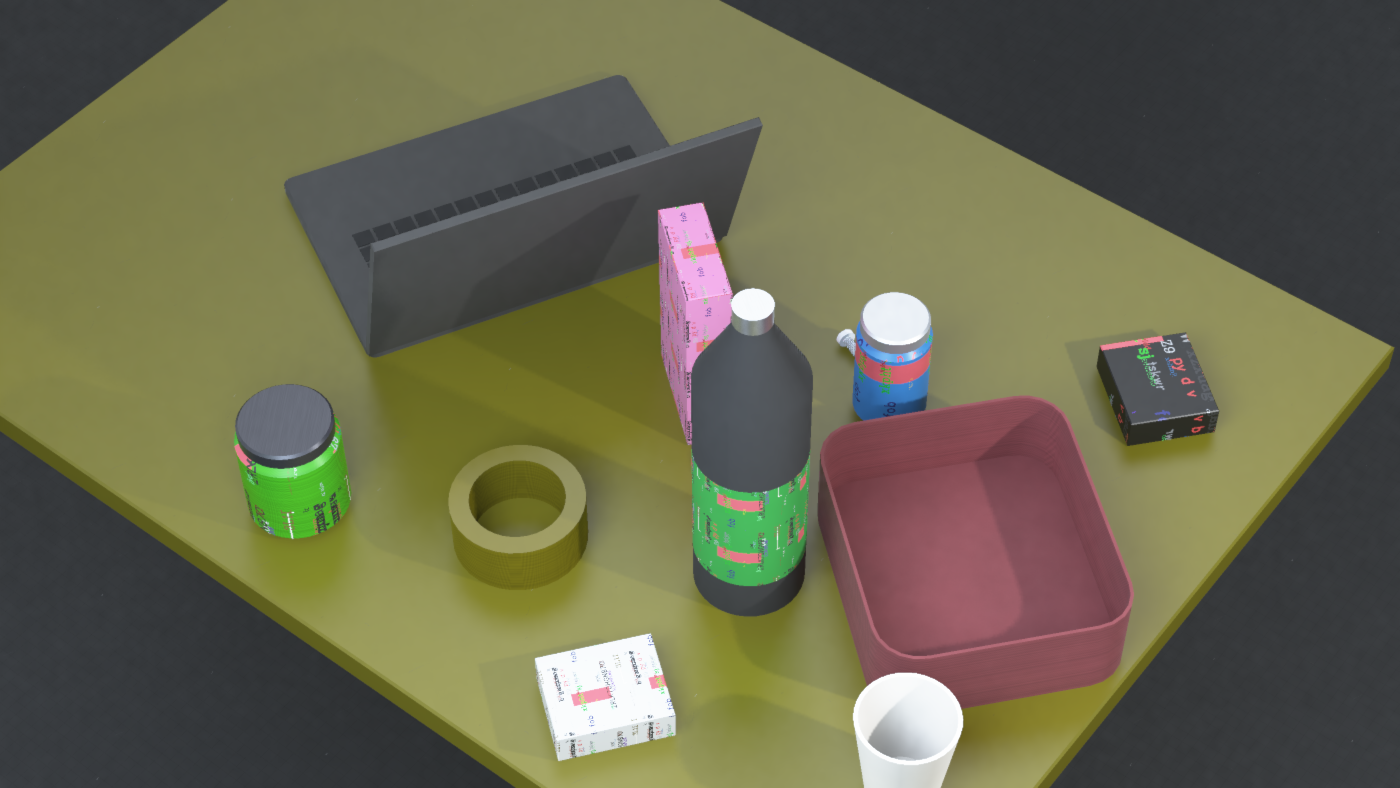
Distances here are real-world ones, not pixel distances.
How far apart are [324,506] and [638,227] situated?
0.356m

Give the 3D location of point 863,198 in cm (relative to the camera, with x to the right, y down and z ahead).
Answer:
(14.5, -17.3, 235.2)

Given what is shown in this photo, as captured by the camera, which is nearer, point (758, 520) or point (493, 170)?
point (758, 520)

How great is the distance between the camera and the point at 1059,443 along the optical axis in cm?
211.4

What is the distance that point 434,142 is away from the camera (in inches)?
93.81

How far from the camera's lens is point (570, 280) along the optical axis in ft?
7.405

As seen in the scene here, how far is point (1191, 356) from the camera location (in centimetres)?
219.2

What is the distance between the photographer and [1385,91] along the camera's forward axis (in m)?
3.309

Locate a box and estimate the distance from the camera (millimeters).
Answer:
[689, 297], 2038 millimeters

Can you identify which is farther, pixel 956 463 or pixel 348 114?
pixel 348 114

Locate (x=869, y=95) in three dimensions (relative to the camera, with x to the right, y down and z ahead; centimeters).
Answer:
(15.5, -27.3, 243.7)

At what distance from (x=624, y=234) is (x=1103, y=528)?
47.6 centimetres

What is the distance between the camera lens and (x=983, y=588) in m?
2.072

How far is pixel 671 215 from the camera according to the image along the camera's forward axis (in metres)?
2.095

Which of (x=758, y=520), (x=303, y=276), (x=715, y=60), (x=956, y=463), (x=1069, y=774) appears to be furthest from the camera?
(x=1069, y=774)

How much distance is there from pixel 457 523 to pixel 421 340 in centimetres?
23.6

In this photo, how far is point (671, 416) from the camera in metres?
2.191

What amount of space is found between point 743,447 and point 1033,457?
0.348 m
